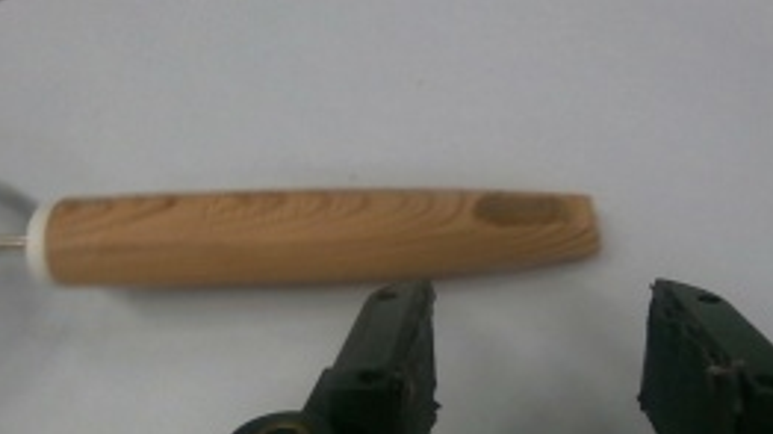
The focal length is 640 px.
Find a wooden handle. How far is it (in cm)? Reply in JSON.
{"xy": [387, 234], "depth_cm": 13.9}
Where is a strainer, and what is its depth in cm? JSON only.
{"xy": [296, 237], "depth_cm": 13.7}
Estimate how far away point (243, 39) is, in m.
0.198
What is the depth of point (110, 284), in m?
0.139
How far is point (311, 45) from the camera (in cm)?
19.6
